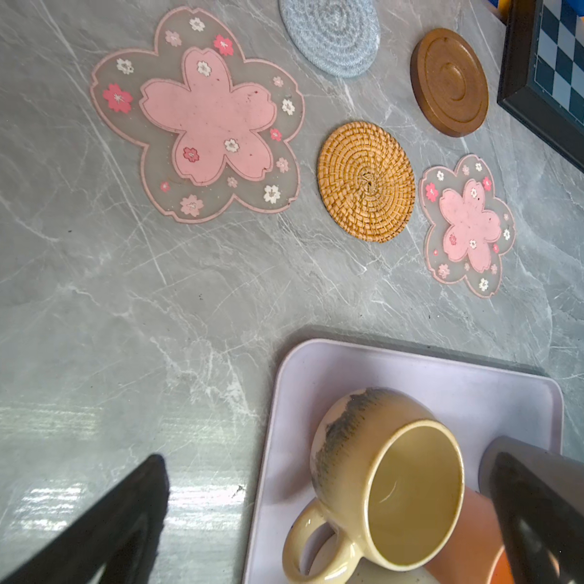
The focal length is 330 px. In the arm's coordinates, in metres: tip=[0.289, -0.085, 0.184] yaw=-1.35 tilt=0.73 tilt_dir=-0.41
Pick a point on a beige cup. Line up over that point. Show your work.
Beige cup: at (384, 485)
Where the gripper would land: (225, 381)
Offset right in the image ~ 0.115 m
Offset up in the image ~ -0.078 m
Image right, in the arm's axes = (cos(yaw), sin(yaw)) = (cos(-1.35), sin(-1.35)) = (0.219, -0.976)
Image up, in the arm's axes = (-sin(yaw), cos(yaw)) = (0.976, 0.219)
Move = offset right * image right + offset up * image up = 0.115 * (0.219, -0.976) + (-0.078) * (0.976, 0.219) = (-0.051, -0.129) m
Target = tip + move = (0.289, -0.085) + (-0.051, -0.129) = (0.238, -0.214) m
Distance to move = sqrt((-0.051)**2 + (-0.129)**2) = 0.139 m
Lined up before the move (within 0.02 m)? 0.139 >= 0.02, so no
